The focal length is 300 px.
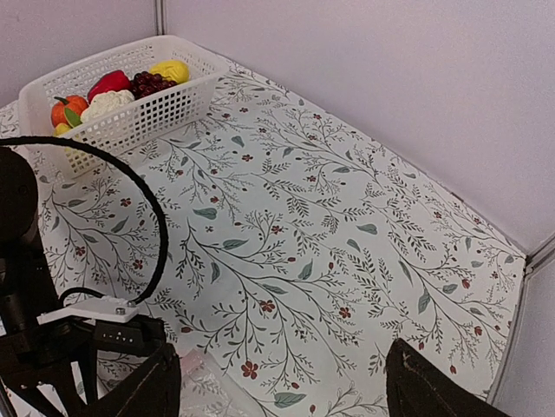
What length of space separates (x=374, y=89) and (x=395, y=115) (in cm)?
6.4

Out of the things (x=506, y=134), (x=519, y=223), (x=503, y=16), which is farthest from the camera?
(x=519, y=223)

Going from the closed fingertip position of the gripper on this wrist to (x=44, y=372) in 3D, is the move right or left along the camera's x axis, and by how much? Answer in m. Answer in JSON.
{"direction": "left", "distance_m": 0.165}

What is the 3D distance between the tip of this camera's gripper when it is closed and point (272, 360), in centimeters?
21.5

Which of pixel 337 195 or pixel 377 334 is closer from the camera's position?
pixel 377 334

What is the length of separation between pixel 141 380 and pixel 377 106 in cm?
57.2

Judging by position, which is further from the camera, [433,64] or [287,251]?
[433,64]

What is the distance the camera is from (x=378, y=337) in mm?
307

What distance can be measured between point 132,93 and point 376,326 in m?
0.564

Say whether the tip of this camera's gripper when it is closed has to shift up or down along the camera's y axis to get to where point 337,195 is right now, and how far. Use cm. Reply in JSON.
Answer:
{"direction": "up", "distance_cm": 6.8}

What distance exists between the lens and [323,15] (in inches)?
19.23

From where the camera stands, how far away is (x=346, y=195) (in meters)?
0.444

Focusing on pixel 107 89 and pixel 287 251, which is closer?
pixel 287 251

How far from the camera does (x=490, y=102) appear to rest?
1.233 feet

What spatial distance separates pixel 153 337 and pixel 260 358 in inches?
5.42

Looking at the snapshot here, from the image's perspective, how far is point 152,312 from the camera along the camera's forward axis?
292 millimetres

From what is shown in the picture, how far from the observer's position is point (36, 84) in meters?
0.398

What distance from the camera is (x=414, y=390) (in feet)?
0.224

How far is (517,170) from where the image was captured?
39.5 centimetres

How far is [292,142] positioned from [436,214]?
0.905ft

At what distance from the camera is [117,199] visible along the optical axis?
38.3 cm

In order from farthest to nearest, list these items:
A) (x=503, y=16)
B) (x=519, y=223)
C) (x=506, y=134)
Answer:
1. (x=519, y=223)
2. (x=506, y=134)
3. (x=503, y=16)

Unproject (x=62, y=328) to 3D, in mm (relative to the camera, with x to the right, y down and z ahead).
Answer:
(-162, 91, 166)

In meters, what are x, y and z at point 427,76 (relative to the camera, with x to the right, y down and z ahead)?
(0.254, -0.224, 0.430)

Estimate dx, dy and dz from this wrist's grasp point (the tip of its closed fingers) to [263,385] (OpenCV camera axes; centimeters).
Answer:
(-1.7, 12.8, 16.8)

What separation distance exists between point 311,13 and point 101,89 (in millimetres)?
434

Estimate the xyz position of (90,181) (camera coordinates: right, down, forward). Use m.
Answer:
(-0.294, -0.040, 0.397)
